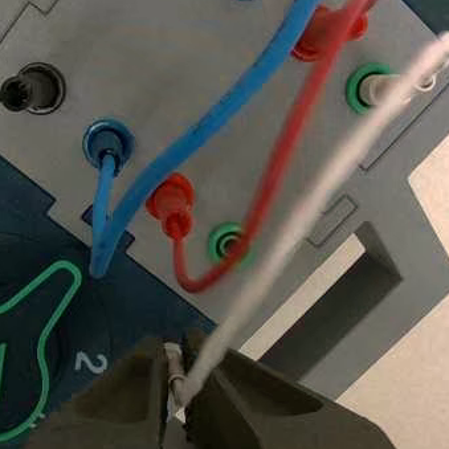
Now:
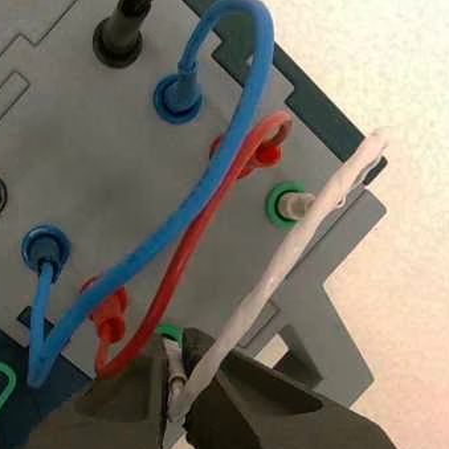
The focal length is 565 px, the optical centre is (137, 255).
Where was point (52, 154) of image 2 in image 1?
[111, 40]
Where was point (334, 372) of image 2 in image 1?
[415, 274]
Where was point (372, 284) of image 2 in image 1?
out of view
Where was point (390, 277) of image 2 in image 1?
out of view
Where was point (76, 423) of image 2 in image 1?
on the gripper
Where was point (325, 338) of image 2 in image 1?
[407, 236]
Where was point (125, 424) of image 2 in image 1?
on the gripper
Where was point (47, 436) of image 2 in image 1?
on the gripper
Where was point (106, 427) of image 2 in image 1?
on the gripper
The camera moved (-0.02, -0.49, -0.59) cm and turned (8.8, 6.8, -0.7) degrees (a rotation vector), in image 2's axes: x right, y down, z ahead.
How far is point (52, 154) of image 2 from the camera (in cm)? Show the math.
In image 1: (111, 40)
Lens distortion: small
Without the rotation = (111, 40) rotated by (-8.8, -6.8, 0.7) degrees = (48, 132)
Shift in y = 132 - 154 = -22 px
Pixels from centre = 132 - 255 = -123 px
Depth = (focal length × move down - pixels from centre × move ahead) / shift = (565 × (-0.49) - (-123) × (-0.59)) / (-22) = (-276.85 - 72.57) / (-22) = -349.42 / (-22) = 15.9 cm
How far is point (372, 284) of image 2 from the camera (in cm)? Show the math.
In image 1: out of view, so can't triangulate
Depth by eye ≈ 26.8 cm
